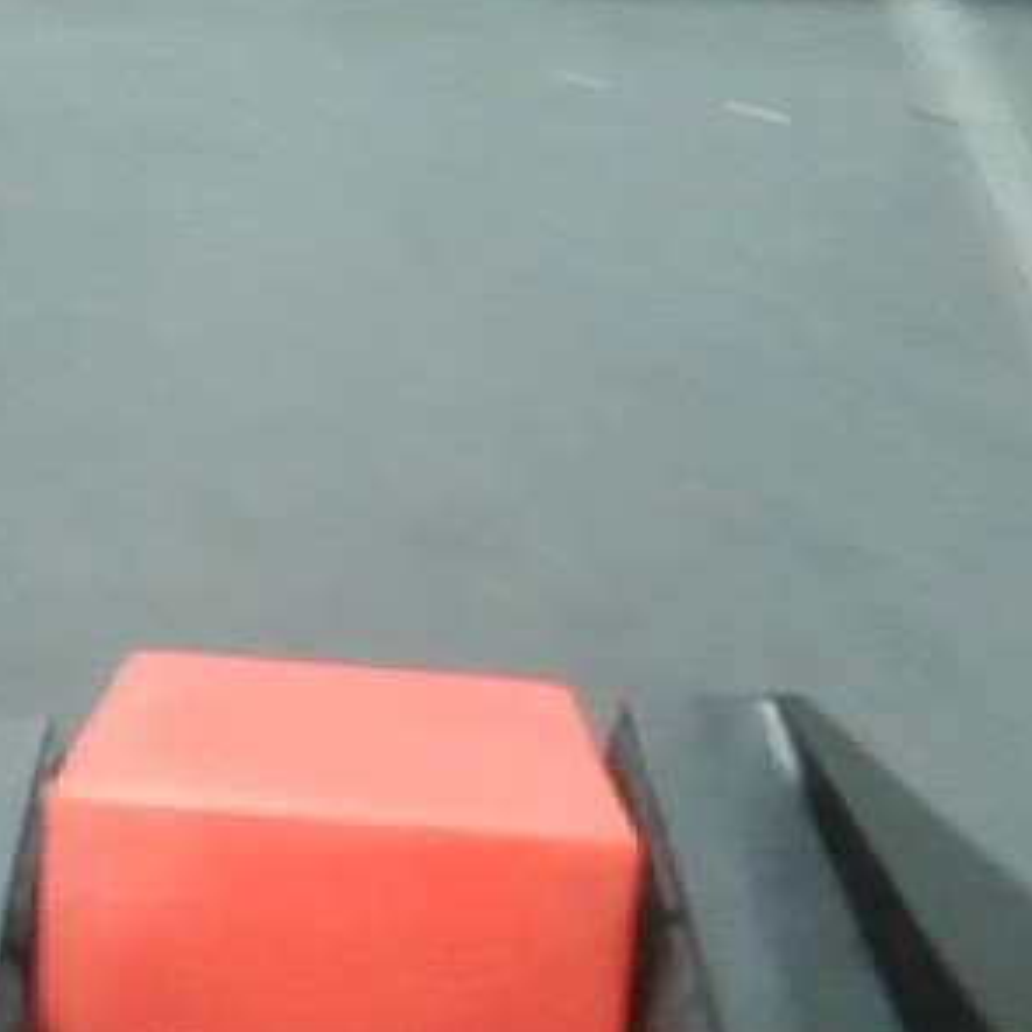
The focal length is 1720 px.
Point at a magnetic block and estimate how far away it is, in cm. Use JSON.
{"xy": [334, 911], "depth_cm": 9.2}
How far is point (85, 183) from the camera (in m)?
0.792
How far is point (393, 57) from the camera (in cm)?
92.3
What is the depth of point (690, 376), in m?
0.648
